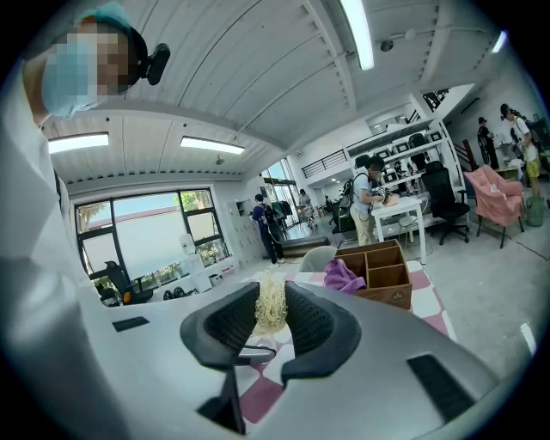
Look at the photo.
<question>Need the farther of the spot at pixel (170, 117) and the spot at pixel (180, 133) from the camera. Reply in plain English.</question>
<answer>Of the spot at pixel (170, 117) and the spot at pixel (180, 133), the one sitting further away is the spot at pixel (180, 133).</answer>
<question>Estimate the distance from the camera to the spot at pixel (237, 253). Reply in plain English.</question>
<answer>The distance from the camera to the spot at pixel (237, 253) is 3.33 metres.</answer>
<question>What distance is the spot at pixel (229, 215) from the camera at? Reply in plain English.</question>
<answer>In this image, the depth of the spot at pixel (229, 215) is roughly 3.17 metres.</answer>
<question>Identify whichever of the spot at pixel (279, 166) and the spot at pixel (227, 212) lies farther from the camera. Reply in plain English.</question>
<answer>For the spot at pixel (279, 166) versus the spot at pixel (227, 212), the deeper object is the spot at pixel (279, 166).</answer>
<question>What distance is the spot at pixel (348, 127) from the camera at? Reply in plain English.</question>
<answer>The z-distance from the camera to the spot at pixel (348, 127) is 5.58 metres.</answer>
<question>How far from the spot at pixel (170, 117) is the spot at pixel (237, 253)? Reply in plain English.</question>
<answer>The distance separating the spot at pixel (237, 253) and the spot at pixel (170, 117) is roughly 3.16 metres.</answer>
